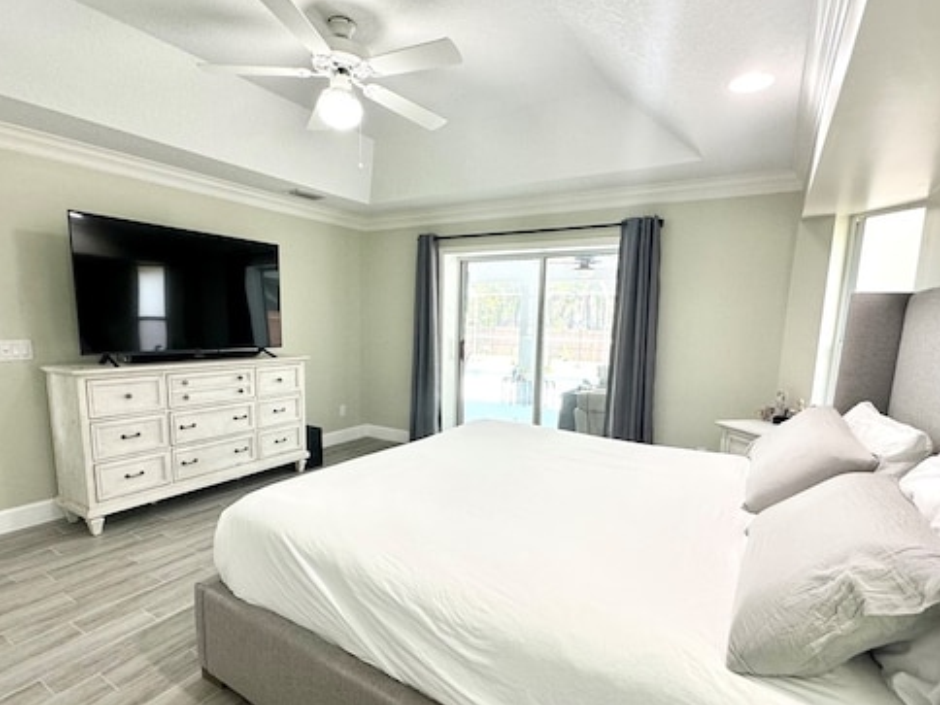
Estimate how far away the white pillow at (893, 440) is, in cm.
175.7
